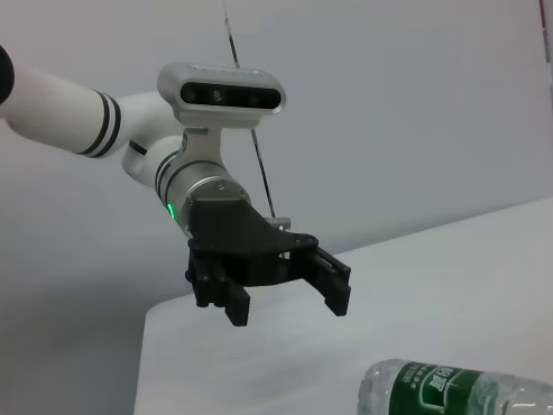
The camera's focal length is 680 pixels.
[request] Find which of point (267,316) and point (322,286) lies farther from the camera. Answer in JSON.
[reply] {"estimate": "point (267,316)"}
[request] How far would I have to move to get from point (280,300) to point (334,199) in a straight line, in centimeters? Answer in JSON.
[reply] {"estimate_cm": 18.8}
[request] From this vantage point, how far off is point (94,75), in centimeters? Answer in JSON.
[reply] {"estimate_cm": 84.5}
